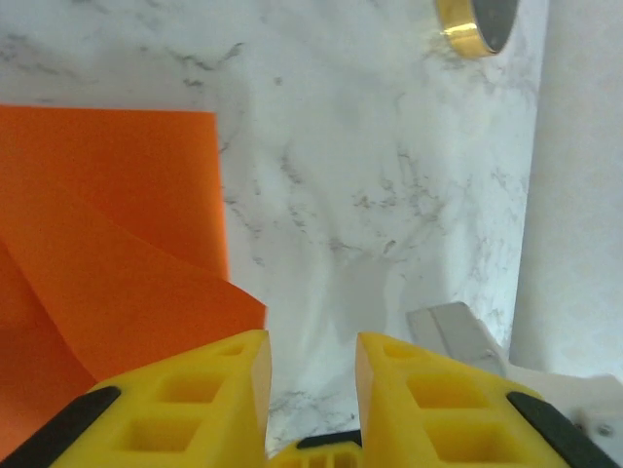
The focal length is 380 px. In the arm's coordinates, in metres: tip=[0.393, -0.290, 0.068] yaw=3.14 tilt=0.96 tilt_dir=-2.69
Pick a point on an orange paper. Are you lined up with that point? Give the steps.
Orange paper: at (115, 287)
Where the gripper would land, going straight down: (197, 308)
Gap right in the picture ≈ -0.024 m
Gap up in the picture ≈ 0.012 m
Picture right, in the arm's axes = (cos(yaw), sin(yaw)) = (cos(3.14), sin(3.14)) = (-1.000, 0.002)
Picture up, in the arm's axes = (-sin(yaw), cos(yaw)) = (-0.002, -1.000)
Move = gap right × picture right + gap up × picture up = -0.024 × (-1.000, 0.002) + 0.012 × (-0.002, -1.000) = (0.024, -0.012) m
Target = tip + move = (0.393, -0.290) + (0.024, -0.012) = (0.417, -0.302) m
Length of the move = √(0.024² + (-0.012)²) = 0.027 m
Lined up (within 0.02 m)? 0.027 ≥ 0.02, so no
